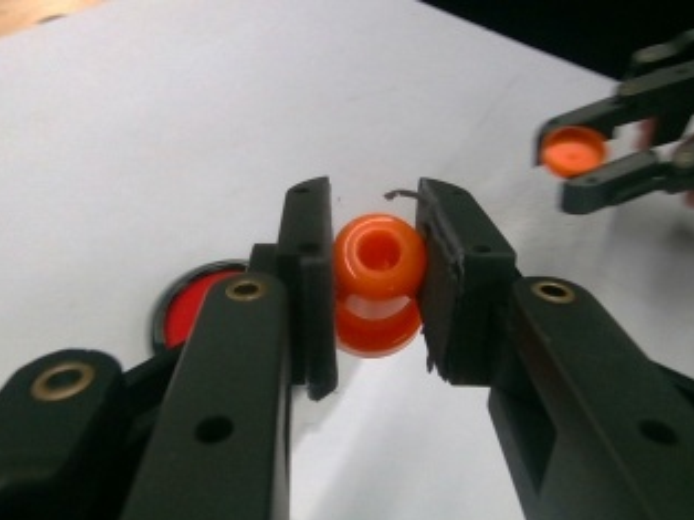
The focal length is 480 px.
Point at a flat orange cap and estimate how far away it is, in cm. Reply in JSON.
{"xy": [573, 153], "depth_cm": 21.6}
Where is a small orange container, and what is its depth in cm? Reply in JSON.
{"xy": [379, 275], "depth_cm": 9.9}
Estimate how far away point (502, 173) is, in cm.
31.5
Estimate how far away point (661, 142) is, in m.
0.252
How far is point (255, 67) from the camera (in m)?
0.345
